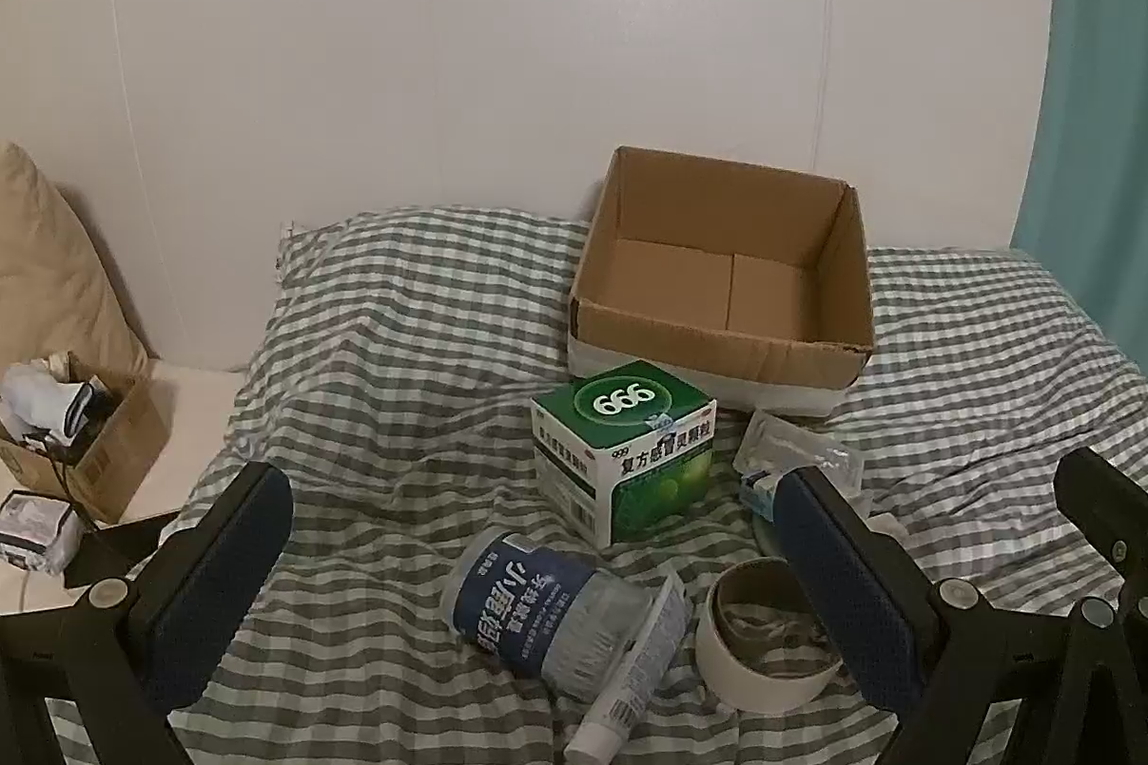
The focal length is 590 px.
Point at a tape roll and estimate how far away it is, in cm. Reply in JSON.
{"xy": [764, 636], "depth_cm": 24.8}
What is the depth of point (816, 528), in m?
0.09
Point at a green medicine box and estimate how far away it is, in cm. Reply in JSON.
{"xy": [624, 447], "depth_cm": 30.7}
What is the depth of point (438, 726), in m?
0.20
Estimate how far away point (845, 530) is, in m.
0.08
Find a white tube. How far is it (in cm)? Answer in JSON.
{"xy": [630, 673], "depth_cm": 21.6}
